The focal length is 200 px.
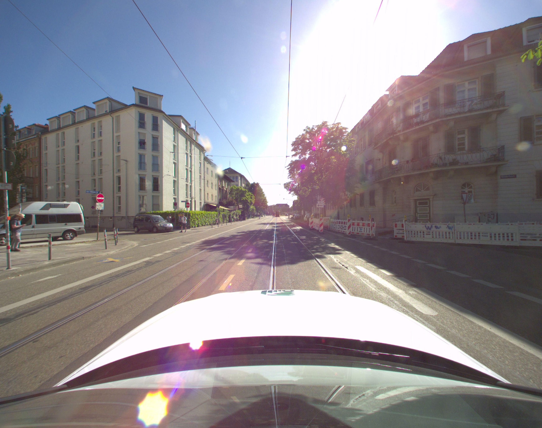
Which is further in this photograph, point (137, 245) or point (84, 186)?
point (84, 186)

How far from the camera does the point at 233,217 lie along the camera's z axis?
4422cm

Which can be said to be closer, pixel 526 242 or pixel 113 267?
pixel 113 267

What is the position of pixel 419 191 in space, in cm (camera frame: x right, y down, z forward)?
(1136, -165, 1591)

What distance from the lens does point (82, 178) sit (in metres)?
30.3

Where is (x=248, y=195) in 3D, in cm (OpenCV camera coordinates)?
(-806, -542, 6318)

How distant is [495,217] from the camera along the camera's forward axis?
42.6 feet

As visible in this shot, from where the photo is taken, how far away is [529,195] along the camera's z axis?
12.3 metres

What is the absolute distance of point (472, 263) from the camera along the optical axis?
618 centimetres

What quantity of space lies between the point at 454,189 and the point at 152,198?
31.6 m

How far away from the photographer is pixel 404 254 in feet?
24.5

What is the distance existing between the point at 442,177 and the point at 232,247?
15.4 metres

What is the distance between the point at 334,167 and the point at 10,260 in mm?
20310

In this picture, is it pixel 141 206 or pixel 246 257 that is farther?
pixel 141 206

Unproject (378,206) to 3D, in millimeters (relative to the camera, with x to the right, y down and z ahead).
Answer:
(10470, -591, 20429)

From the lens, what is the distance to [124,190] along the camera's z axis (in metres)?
26.5

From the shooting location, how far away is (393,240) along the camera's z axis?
11808mm

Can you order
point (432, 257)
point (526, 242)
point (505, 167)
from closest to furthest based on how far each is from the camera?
point (432, 257) < point (526, 242) < point (505, 167)

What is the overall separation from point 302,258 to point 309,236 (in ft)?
21.7

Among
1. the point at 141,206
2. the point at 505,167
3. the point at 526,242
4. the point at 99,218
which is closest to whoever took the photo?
the point at 526,242

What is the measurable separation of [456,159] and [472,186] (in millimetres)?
2403

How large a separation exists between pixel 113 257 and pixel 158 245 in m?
3.15

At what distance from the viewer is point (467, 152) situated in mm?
13722
